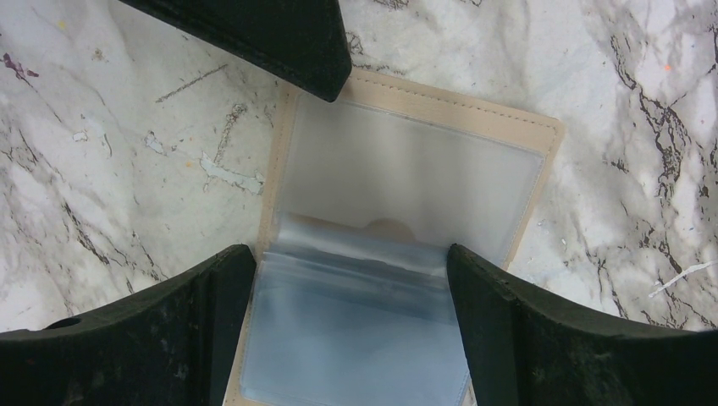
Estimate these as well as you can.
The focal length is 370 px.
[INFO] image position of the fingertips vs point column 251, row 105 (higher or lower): Lower.
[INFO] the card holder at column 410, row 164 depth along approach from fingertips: 0.9 inches.
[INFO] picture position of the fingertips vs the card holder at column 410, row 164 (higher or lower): Lower.
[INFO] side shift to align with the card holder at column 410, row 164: 1.0 inches right.
